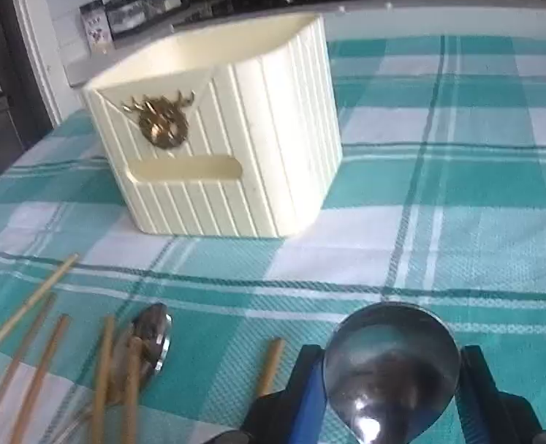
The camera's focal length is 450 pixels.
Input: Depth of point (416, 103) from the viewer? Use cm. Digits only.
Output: 43.7
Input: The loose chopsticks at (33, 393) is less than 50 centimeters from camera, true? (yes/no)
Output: yes
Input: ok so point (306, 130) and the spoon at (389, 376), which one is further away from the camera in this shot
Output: point (306, 130)
